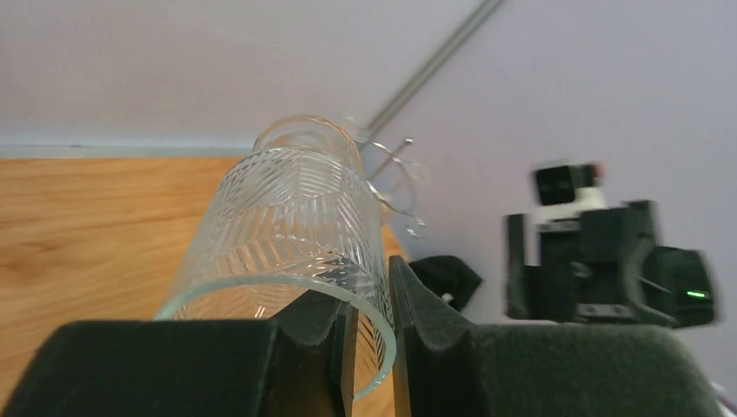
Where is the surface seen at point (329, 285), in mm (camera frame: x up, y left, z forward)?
(-19, 12, 96)

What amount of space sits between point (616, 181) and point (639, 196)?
0.153 feet

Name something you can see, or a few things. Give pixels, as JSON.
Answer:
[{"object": "wine glass", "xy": [287, 221]}]

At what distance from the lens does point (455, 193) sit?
2.948 feet

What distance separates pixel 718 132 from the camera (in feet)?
1.996

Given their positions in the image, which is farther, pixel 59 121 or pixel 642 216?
pixel 59 121

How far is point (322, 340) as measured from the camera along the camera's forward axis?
6.2 centimetres

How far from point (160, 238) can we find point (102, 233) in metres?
0.071

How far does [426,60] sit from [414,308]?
0.882 metres

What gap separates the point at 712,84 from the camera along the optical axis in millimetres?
606

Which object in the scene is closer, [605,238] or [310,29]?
[605,238]

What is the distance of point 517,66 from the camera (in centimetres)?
78.2

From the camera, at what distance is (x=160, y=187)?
59.0 centimetres

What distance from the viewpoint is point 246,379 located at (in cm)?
3.2

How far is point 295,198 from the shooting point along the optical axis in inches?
4.60

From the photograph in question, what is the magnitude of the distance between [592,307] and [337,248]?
27.9 cm

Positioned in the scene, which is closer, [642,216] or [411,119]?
[642,216]

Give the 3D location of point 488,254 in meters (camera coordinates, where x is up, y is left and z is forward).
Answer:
(-0.097, -0.264, 0.870)
